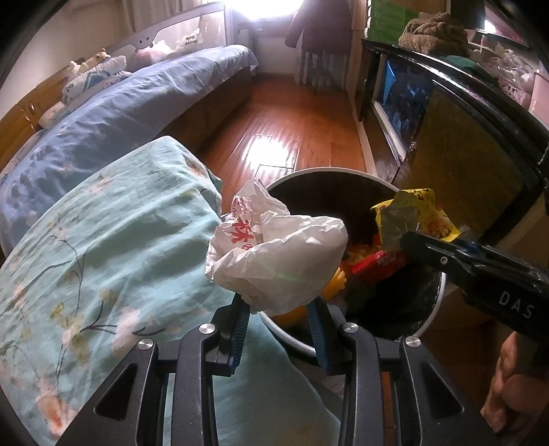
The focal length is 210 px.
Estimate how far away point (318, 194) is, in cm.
24.3
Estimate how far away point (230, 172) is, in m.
0.95
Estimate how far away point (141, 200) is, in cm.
18.1
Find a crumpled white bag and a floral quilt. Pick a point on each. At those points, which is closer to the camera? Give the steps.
Crumpled white bag: pixel (278, 254), depth ≈ 7.6 cm
Floral quilt: pixel (103, 240), depth ≈ 15.4 cm
Depths: 7.6 < 15.4
Closer: crumpled white bag
